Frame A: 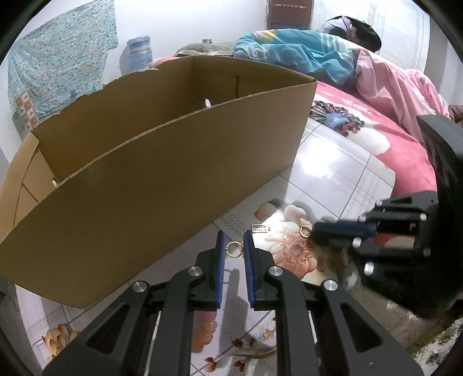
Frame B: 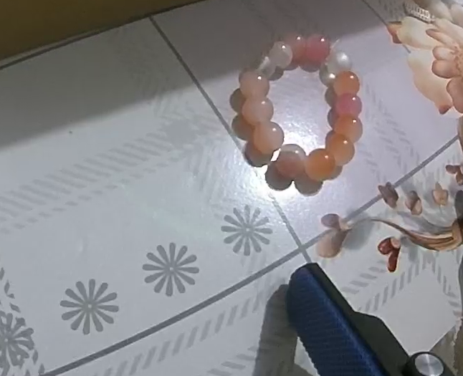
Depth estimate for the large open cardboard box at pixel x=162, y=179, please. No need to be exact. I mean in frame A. Maybe 9cm.
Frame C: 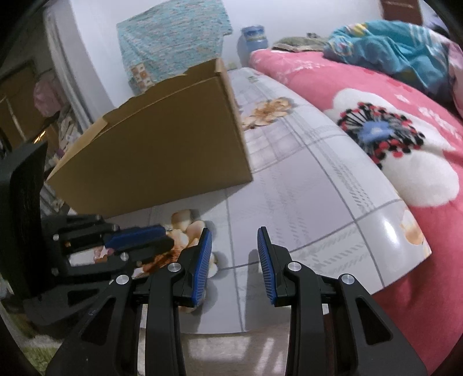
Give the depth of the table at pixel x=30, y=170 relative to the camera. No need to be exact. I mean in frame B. 12cm from the camera.
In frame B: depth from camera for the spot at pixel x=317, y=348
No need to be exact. Depth: 10cm.
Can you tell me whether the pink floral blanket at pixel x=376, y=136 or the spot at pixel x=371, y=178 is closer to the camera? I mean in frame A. Going with the spot at pixel x=371, y=178.
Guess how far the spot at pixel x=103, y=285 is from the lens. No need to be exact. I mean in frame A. 11cm.
